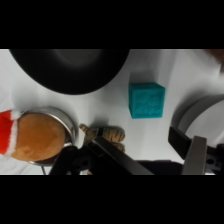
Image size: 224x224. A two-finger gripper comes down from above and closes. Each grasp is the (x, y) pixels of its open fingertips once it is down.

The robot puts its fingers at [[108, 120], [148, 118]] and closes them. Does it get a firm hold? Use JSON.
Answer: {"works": false, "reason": "slips"}

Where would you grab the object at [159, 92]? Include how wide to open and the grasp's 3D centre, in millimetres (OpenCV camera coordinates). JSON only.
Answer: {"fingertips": [[123, 98], [165, 98]], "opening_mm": 82, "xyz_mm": [62, -29, 234]}

